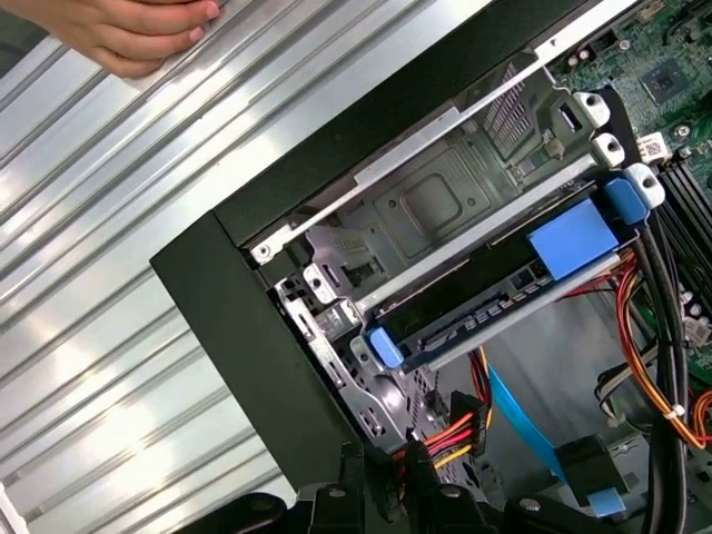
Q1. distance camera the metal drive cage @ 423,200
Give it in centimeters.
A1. 32.3 centimeters

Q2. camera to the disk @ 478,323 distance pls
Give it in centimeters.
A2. 17.8 centimeters

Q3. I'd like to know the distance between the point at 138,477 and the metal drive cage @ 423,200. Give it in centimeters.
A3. 34.4 centimeters

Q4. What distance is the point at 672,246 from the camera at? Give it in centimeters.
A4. 27.8 centimeters

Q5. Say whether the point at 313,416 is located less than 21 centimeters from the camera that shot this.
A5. Yes

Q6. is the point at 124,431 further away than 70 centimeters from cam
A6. No

